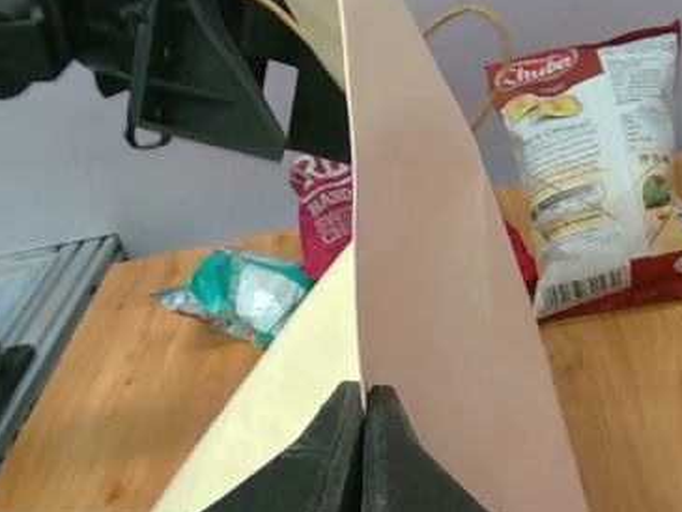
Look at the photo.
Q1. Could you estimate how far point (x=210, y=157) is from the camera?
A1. 85.0 centimeters

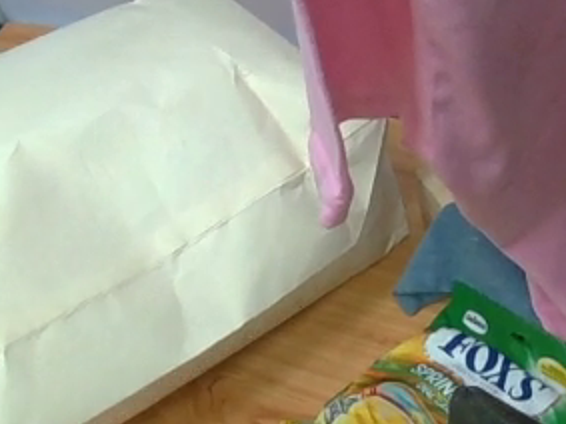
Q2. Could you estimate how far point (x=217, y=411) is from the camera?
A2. 50.3 centimeters

